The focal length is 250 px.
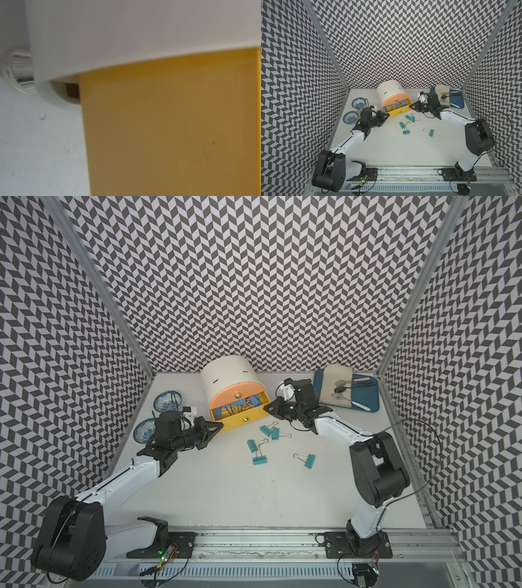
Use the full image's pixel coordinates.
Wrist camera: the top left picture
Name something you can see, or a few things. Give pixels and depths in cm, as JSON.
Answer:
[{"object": "yellow drawer", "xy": [177, 161], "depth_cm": 6.9}]

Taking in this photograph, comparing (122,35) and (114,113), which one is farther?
(114,113)

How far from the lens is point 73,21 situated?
0.080m

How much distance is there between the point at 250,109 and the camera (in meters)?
0.053

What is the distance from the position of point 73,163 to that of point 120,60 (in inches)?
6.53

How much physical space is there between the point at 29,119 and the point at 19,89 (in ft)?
0.062

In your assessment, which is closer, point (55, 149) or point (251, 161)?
point (251, 161)

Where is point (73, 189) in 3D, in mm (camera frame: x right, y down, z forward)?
(-42, 67, 217)

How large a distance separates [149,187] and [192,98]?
1.21 inches

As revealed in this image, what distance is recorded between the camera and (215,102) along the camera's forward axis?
0.059 m

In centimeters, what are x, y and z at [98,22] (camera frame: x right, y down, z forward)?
(-0.6, -1.7, 7.3)

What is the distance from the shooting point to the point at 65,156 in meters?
0.216

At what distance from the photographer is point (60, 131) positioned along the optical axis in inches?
8.50

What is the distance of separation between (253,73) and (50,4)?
0.200 feet

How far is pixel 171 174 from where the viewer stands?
71mm

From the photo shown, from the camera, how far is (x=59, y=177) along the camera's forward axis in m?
0.212

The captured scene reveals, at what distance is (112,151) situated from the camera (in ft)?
0.295
